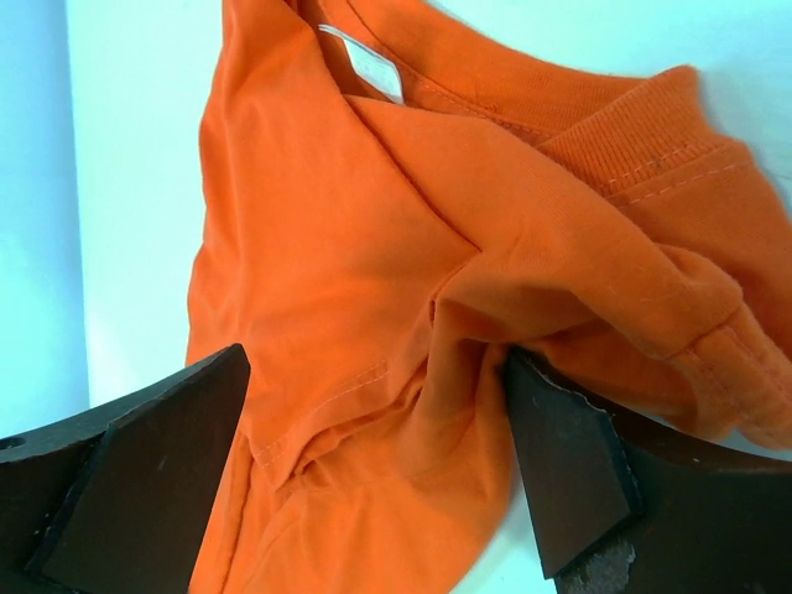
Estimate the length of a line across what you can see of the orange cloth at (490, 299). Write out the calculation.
Actual size ≈ 15.8 cm
Opposite edges: (490, 41), (490, 536)
Size in the image = 536 - 41 = 495 px
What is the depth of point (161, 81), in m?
0.335
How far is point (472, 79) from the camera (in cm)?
15.0
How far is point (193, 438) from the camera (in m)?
0.110
